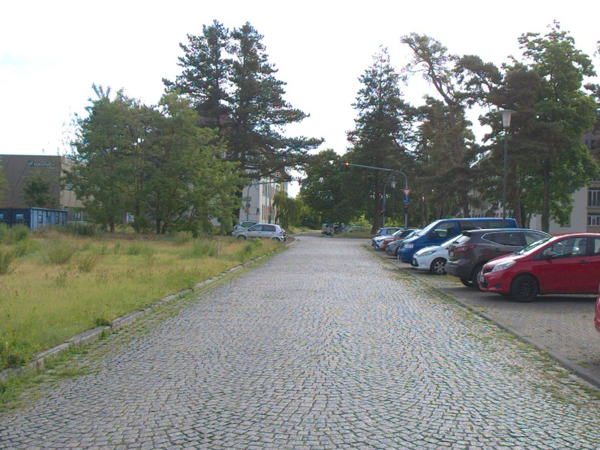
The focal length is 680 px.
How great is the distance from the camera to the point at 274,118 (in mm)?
69158

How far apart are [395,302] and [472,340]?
15.5 feet

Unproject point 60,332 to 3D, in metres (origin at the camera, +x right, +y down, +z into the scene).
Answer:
(-3.14, 1.34, 9.13)

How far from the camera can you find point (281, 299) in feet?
49.4

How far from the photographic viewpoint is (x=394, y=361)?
794cm

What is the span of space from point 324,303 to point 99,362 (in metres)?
6.60

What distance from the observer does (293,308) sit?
1313 cm

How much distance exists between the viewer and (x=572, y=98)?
205 ft

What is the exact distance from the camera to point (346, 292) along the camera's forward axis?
16280 mm

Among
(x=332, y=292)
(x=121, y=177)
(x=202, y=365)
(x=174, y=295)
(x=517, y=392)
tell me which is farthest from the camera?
(x=121, y=177)

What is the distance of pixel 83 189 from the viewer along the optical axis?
4701 centimetres

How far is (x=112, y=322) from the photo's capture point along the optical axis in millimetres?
10619

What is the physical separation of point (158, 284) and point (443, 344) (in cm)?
851

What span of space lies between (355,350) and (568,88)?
57.6 metres

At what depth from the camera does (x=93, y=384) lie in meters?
7.14

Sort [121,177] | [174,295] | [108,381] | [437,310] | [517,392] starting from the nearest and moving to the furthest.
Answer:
[517,392], [108,381], [437,310], [174,295], [121,177]

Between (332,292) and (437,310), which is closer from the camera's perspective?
(437,310)

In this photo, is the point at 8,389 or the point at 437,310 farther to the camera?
the point at 437,310

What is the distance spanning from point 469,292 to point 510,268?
2747 mm

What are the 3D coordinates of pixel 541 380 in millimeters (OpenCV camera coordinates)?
(2645, 1624, 7383)

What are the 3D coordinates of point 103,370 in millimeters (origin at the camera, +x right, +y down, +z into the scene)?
(-2207, 1562, 7818)

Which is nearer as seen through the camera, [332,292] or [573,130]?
[332,292]

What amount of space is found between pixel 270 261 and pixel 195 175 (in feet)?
57.2
